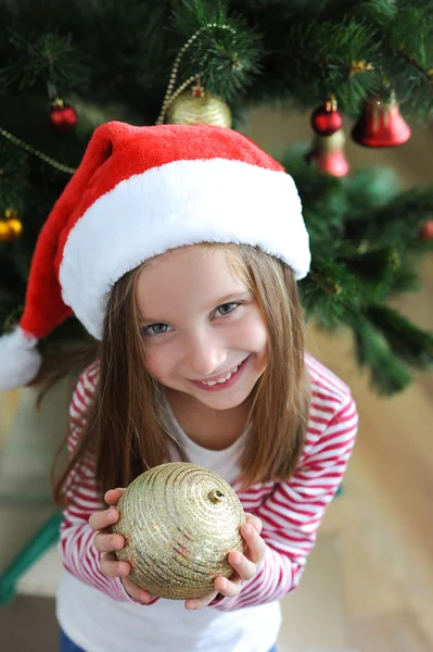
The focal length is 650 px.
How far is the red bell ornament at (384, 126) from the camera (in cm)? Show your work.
Opposite edges: (351, 131), (410, 131)
True size ≈ 8.0 cm
Size in pixels = 410 - 351 = 59 px
Depth = focal length * true size / size in pixels = 650 * 8.0 / 59 = 88.1 cm
